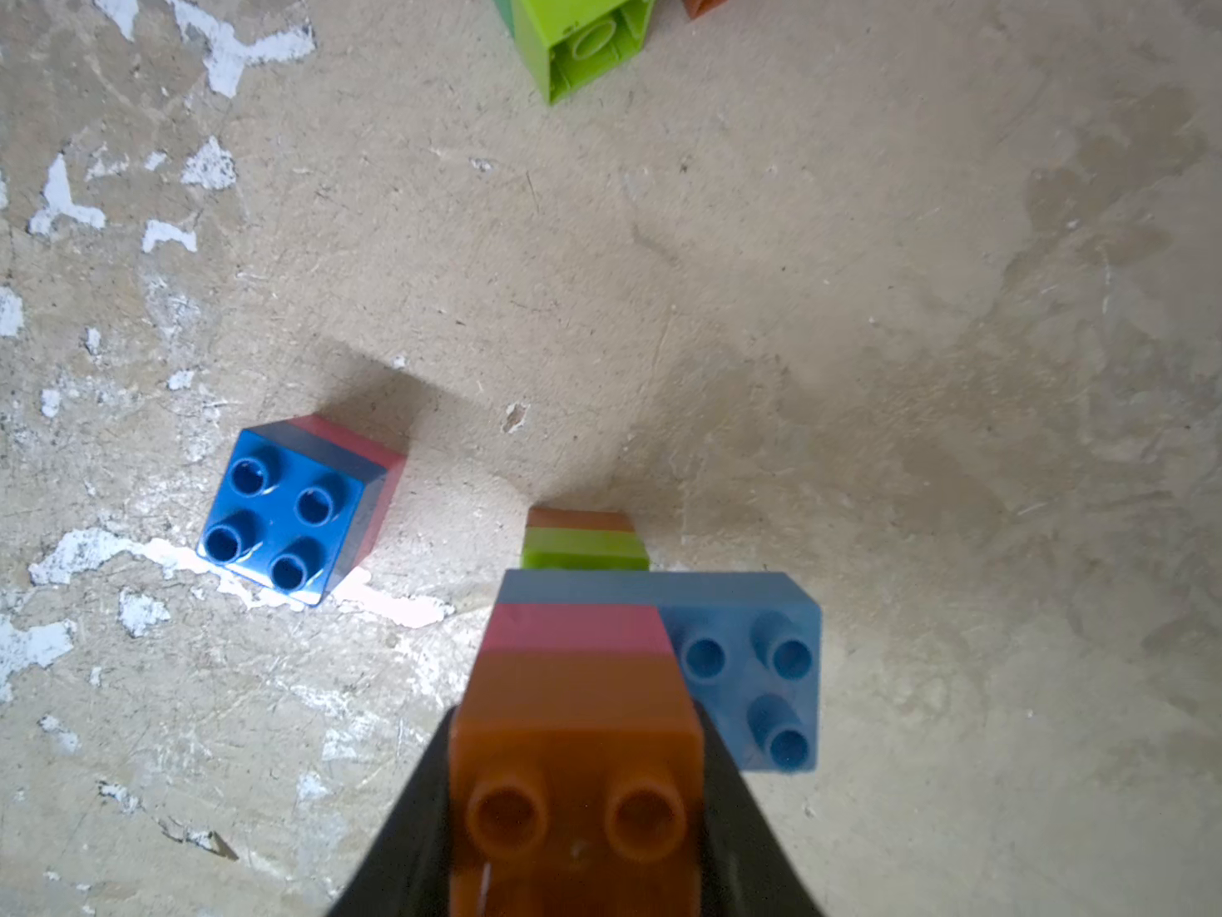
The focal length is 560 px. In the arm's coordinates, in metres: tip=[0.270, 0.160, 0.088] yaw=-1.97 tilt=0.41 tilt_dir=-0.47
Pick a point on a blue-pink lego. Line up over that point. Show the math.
Blue-pink lego: at (289, 517)
Going straight down, the gripper lands at: (568, 736)
Error right in the picture ≈ -0.065 m
Error up in the picture ≈ 0.026 m
Picture right, in the arm's axes = (cos(yaw), sin(yaw)) = (cos(-1.97), sin(-1.97)) = (-0.389, -0.921)
Picture up, in the arm's axes = (-sin(yaw), cos(yaw)) = (0.921, -0.389)
Move = error right × picture right + error up × picture up = -0.065 × (-0.389, -0.921) + 0.026 × (0.921, -0.389) = (0.049, 0.050) m
New position = tip + move = (0.270, 0.160) + (0.049, 0.050) = (0.319, 0.210) m
Length of the move = √(0.049² + 0.050²) = 0.070 m
Lined up before the move (within 0.02 m)? 0.070 ≥ 0.02, so no
